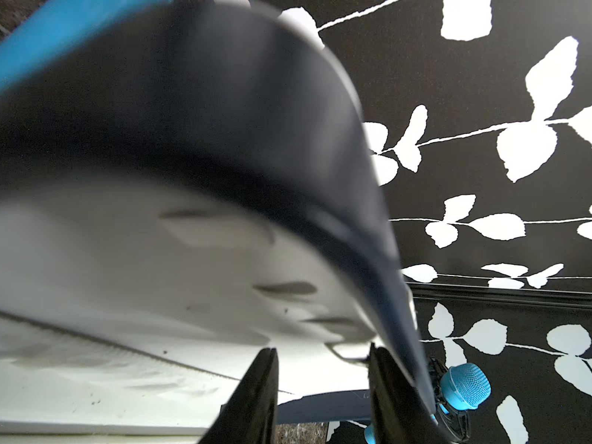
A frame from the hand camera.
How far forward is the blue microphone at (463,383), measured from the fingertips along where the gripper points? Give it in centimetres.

I'd say 13.9 centimetres.

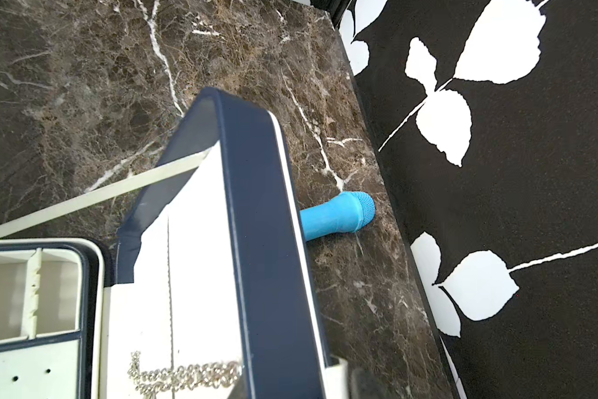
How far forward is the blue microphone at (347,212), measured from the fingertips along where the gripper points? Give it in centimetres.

I'd say 24.7 centimetres.

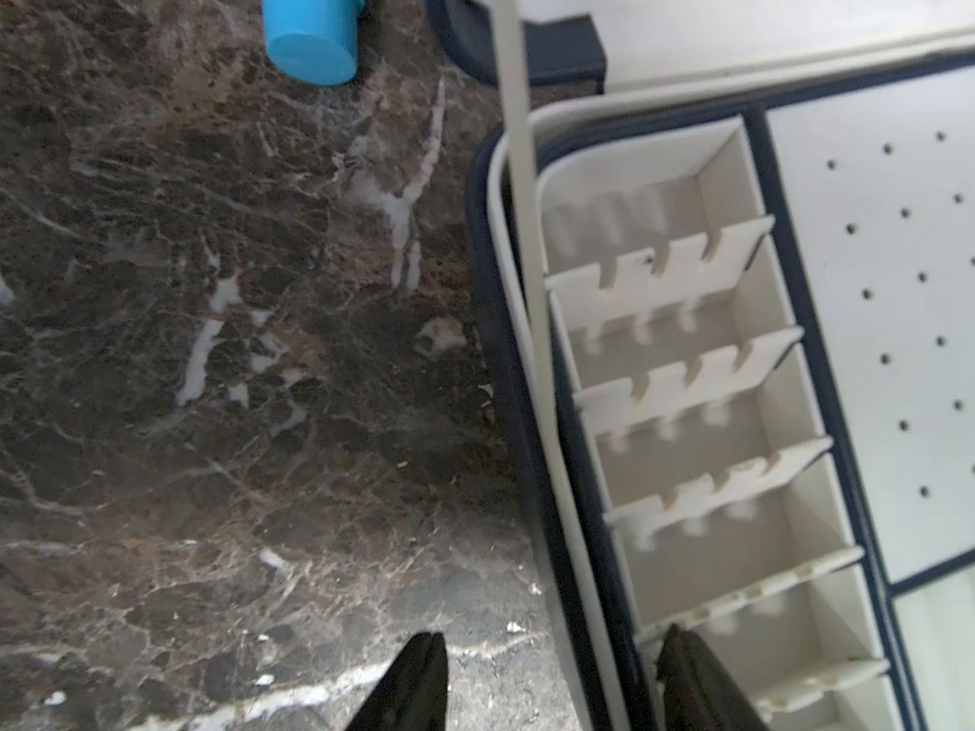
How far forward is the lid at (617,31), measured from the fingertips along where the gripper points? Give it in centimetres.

I'd say 5.3 centimetres.

